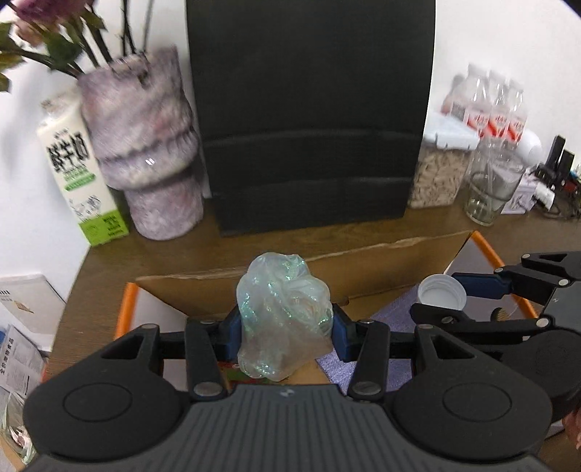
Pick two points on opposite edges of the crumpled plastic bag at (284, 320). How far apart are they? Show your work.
Physical size ≈ 6.5 cm
Edges: (283, 254), (286, 378)
Size in pixels = √((286 - 283)² + (378 - 254)²) = 124 px
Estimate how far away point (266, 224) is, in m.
0.35
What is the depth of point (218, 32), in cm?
19.3
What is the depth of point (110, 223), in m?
0.34
